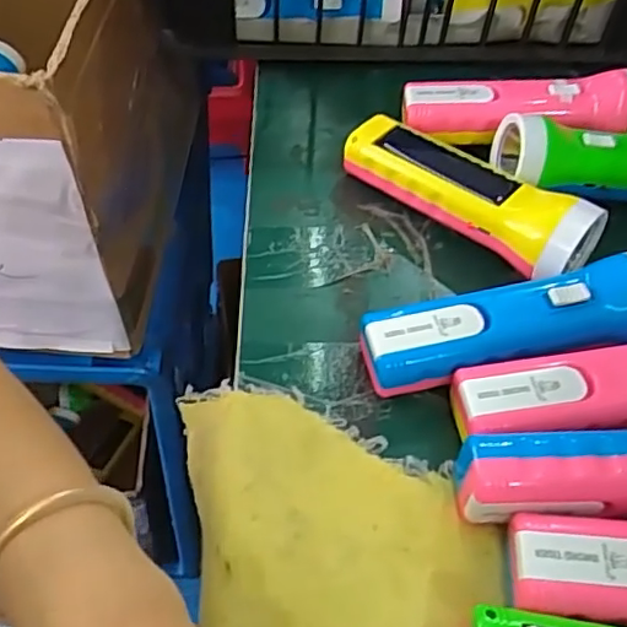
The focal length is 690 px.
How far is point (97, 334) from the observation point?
54.5cm

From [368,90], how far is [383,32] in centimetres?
4.9

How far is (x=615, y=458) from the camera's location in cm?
30.0

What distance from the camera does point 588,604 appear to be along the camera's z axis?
0.275 metres

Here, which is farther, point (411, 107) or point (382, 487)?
point (411, 107)

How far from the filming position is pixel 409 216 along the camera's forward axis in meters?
0.442

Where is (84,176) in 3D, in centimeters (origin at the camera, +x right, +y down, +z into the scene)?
(-14.2, -8.5, 42.8)

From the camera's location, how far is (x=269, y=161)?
0.476m

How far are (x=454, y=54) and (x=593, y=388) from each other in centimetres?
31.9

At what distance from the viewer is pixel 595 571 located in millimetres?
279

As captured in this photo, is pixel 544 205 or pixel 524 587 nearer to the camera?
pixel 524 587

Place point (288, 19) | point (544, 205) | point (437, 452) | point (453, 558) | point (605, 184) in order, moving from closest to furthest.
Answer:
point (453, 558) < point (437, 452) < point (544, 205) < point (605, 184) < point (288, 19)

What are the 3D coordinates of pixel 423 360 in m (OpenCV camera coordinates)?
(0.055, 0.023, 0.346)

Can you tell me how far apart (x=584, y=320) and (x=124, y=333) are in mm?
343

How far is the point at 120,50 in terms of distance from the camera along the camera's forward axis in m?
0.474

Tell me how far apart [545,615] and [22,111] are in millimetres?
360

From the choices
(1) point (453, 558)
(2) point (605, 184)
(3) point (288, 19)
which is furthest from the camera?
(3) point (288, 19)

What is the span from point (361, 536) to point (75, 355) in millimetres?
338

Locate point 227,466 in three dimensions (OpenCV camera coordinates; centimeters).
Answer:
(-4.3, 7.6, 34.3)

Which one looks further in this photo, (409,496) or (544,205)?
(544,205)

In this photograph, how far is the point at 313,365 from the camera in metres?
0.374

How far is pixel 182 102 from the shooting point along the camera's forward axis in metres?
0.672

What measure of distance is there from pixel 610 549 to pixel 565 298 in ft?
0.413
